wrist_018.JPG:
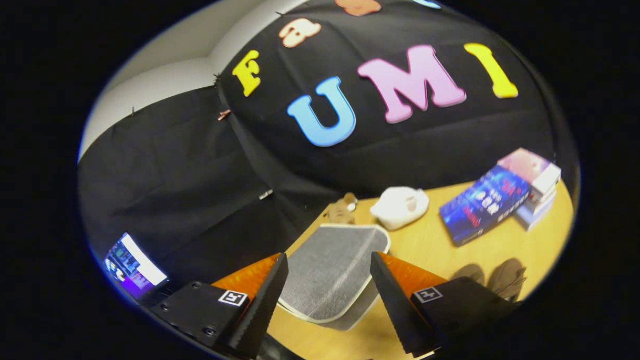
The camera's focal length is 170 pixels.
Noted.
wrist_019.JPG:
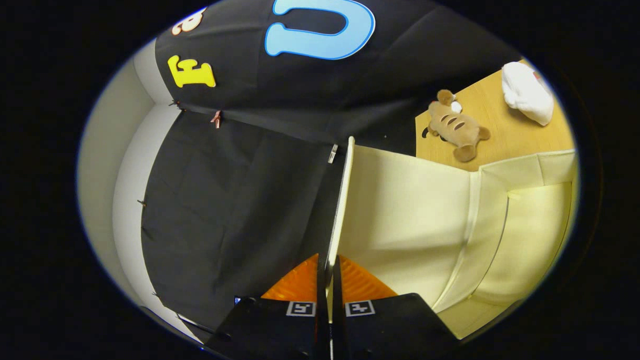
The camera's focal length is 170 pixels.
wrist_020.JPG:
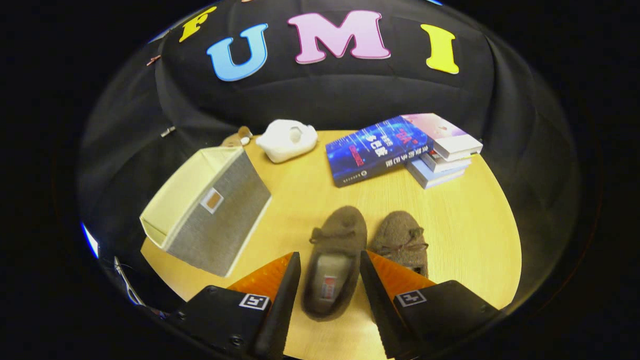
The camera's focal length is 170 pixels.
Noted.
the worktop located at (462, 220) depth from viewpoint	27.1 cm
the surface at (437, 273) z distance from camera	20.6 cm
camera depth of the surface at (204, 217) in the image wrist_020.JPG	24.2 cm
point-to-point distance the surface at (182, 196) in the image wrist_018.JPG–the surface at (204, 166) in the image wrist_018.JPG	26.0 cm
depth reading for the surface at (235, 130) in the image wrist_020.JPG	85.0 cm
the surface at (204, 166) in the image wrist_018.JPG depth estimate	89.2 cm
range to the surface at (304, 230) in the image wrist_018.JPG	116.4 cm
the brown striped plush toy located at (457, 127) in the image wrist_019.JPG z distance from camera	30.9 cm
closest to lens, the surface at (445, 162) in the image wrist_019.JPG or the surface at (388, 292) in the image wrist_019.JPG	the surface at (388, 292) in the image wrist_019.JPG
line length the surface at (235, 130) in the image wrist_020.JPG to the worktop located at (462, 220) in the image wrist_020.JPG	106.2 cm
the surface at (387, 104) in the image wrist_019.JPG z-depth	58.8 cm
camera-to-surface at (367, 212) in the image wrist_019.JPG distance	16.9 cm
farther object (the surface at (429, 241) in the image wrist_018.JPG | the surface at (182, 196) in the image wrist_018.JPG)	the surface at (182, 196) in the image wrist_018.JPG
